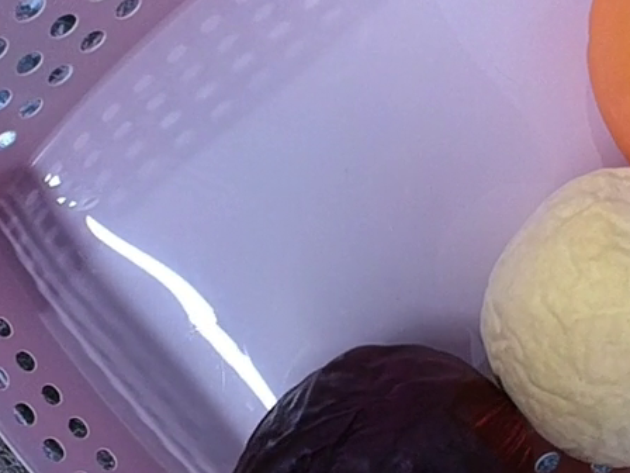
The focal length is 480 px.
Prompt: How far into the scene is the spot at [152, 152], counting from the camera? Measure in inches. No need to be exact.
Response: The estimated depth of the spot at [152, 152] from the camera is 6 in.

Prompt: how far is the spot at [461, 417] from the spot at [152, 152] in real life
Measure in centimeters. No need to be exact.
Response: The distance of the spot at [152, 152] from the spot at [461, 417] is about 12 cm.

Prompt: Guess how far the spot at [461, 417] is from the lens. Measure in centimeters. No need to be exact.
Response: The spot at [461, 417] sits 10 cm from the camera.

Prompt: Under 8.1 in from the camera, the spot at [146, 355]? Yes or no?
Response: Yes

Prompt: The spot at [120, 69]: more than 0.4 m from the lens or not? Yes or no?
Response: No

